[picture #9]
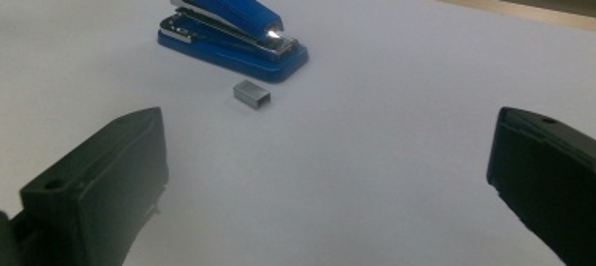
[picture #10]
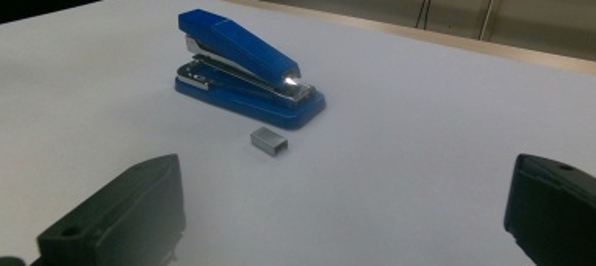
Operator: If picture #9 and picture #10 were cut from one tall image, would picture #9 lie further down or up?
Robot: Down.
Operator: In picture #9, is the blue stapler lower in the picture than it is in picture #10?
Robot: No.
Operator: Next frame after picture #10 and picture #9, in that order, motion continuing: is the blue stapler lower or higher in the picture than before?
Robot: Higher.
